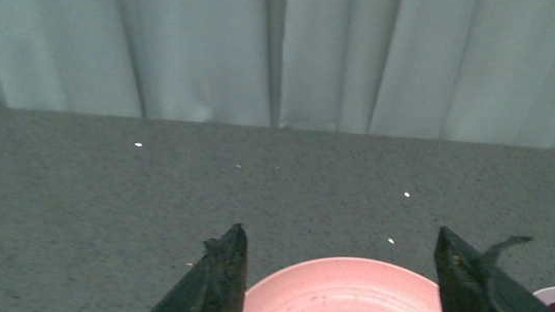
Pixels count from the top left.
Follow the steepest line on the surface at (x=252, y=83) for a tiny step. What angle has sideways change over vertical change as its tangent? 2 deg
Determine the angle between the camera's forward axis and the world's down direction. 55 deg
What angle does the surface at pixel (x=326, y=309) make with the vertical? 79 deg
